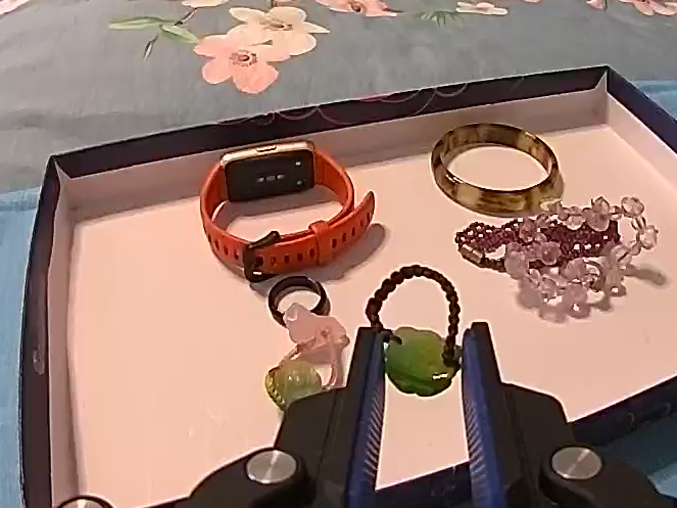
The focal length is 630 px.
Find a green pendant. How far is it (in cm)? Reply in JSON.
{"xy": [414, 363], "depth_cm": 12.5}
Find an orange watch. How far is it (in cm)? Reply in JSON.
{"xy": [272, 169], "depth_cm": 27.4}
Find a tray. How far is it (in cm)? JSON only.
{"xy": [147, 349], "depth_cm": 21.1}
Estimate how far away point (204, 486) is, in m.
0.074
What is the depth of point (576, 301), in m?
0.244
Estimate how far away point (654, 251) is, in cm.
27.0
